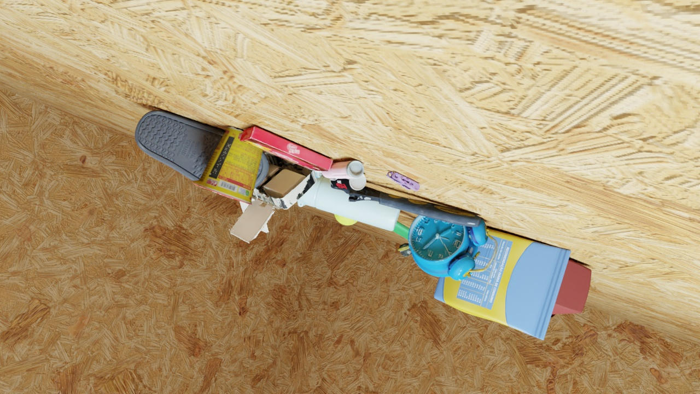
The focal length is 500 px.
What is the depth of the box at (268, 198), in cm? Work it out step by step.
Endpoints: (288, 160), (245, 241)
Actual size: about 17.4 cm
Size in pixels = sqrt((288 - 245)^2 + (241 - 160)^2) = 92 px
Depth = focal length * actual size / size in pixels = 500 * 17.4 / 92 = 94.6 cm
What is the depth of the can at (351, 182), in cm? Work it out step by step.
Endpoints: (331, 186), (366, 182)
Actual size: about 5.8 cm
Size in pixels = sqrt((366 - 331)^2 + (186 - 182)^2) = 35 px
Depth = focal length * actual size / size in pixels = 500 * 5.8 / 35 = 82.9 cm
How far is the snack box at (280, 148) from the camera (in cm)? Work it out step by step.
Endpoints: (243, 130), (330, 168)
Actual size: about 15.0 cm
Size in pixels = sqrt((330 - 243)^2 + (168 - 130)^2) = 95 px
Depth = focal length * actual size / size in pixels = 500 * 15.0 / 95 = 78.9 cm
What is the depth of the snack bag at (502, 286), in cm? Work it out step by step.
Endpoints: (438, 280), (551, 317)
Actual size: about 21.0 cm
Size in pixels = sqrt((551 - 438)^2 + (317 - 280)^2) = 119 px
Depth = focal length * actual size / size in pixels = 500 * 21.0 / 119 = 88.2 cm
